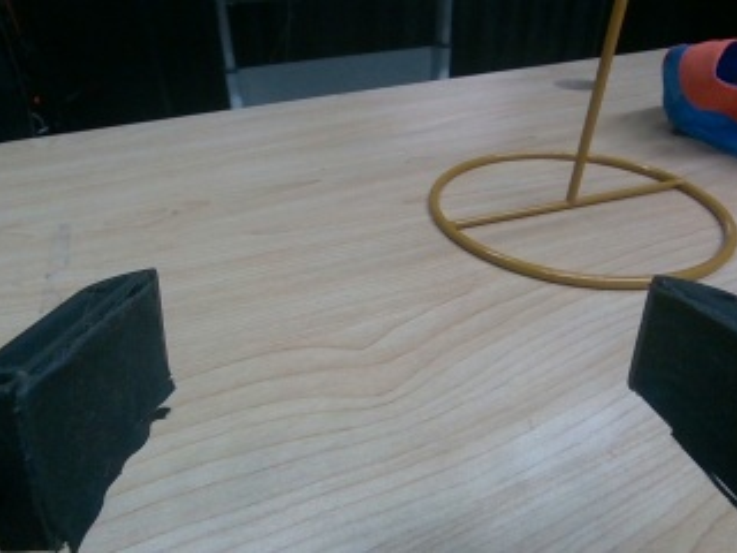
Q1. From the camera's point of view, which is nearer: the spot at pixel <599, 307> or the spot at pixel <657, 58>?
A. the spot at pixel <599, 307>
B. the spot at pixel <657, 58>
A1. A. the spot at pixel <599, 307>

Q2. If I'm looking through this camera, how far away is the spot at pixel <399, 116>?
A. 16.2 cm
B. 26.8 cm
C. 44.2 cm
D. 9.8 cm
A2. C. 44.2 cm

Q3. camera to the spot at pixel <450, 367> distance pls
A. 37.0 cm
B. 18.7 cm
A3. B. 18.7 cm

